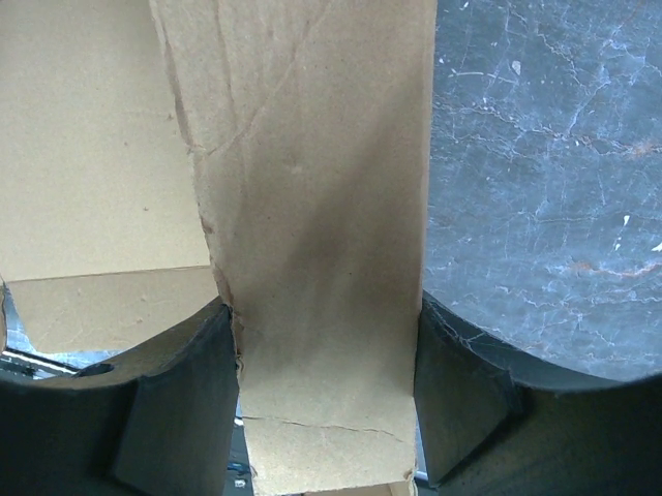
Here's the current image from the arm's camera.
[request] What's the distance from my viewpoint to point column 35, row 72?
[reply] Close to 23.4 cm.
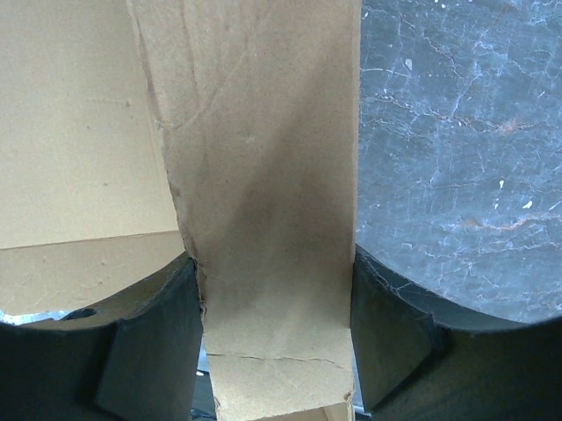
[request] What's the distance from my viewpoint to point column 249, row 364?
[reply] Close to 13.6 cm.
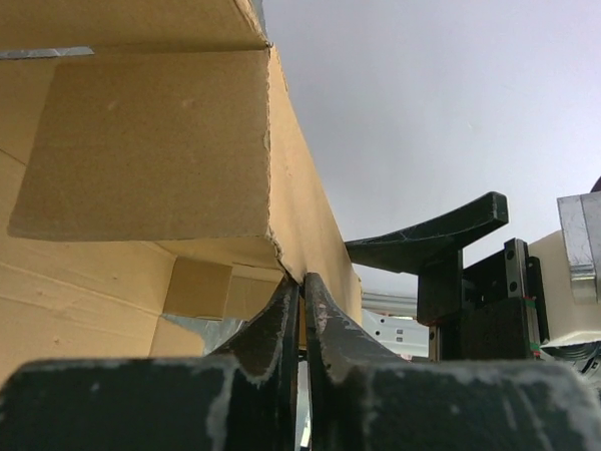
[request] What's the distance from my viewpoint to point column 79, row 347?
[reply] Close to 27.7 cm.
